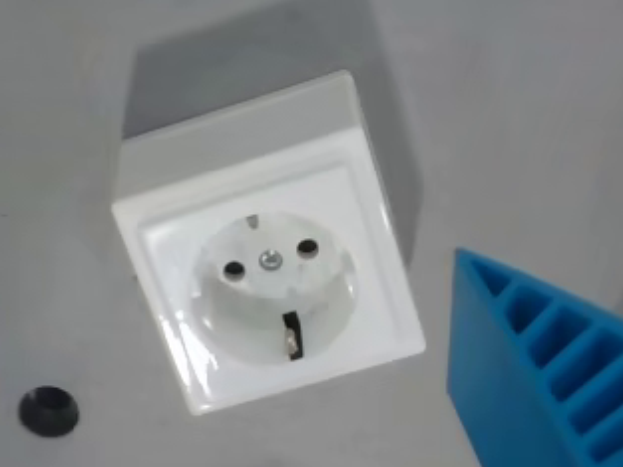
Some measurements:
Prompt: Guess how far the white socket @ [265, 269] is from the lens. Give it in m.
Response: roughly 0.299m

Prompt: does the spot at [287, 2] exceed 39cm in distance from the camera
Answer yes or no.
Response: no

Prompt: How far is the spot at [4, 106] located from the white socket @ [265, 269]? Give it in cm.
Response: roughly 8.3cm

